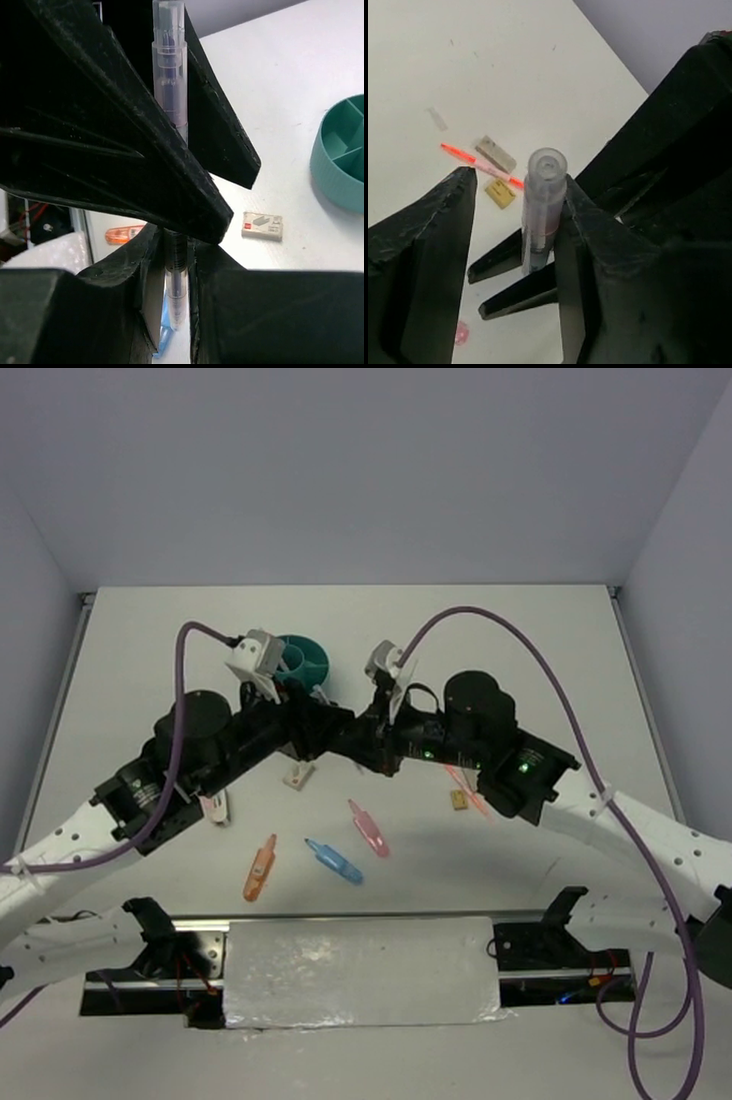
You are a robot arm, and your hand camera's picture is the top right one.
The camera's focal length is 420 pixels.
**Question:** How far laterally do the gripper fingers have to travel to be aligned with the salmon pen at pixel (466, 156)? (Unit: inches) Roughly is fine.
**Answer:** From here, 3 inches left.

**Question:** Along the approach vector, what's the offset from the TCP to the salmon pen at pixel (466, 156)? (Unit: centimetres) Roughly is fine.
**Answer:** 22 centimetres.

